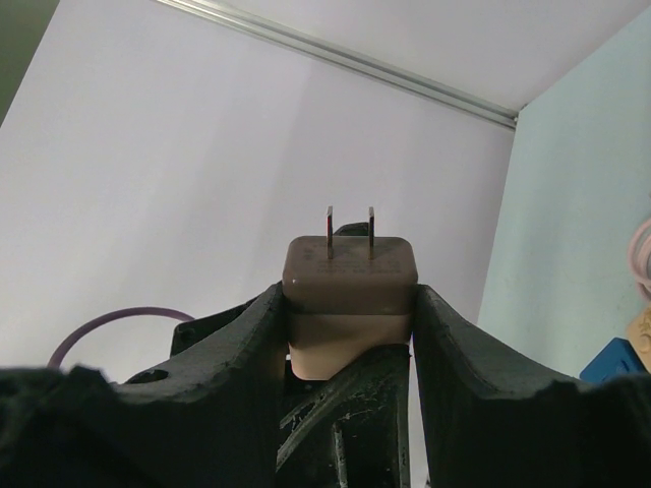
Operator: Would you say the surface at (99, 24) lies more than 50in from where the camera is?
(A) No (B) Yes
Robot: A
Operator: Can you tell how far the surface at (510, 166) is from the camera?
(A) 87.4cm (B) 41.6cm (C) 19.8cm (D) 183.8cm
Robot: A
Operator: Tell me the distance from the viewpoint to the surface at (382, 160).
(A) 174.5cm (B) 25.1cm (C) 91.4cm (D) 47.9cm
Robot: C
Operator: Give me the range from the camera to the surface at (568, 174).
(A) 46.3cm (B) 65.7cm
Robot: B
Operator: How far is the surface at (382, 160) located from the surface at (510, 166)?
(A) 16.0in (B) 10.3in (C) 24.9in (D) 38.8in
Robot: B
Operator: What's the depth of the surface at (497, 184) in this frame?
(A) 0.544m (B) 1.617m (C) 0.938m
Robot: C
